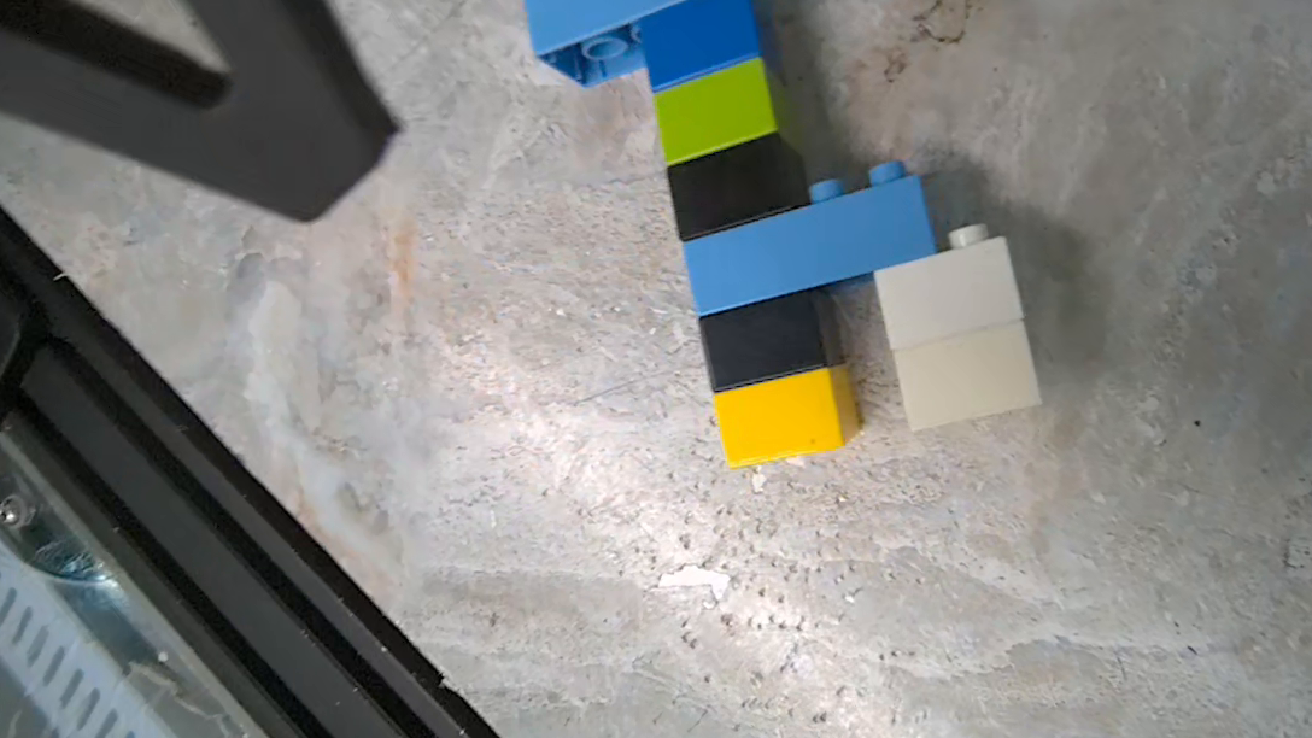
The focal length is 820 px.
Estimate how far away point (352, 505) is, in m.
0.277
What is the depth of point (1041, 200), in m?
0.216
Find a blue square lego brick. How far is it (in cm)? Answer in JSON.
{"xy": [696, 35], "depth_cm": 21.6}
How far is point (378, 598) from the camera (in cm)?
27.6
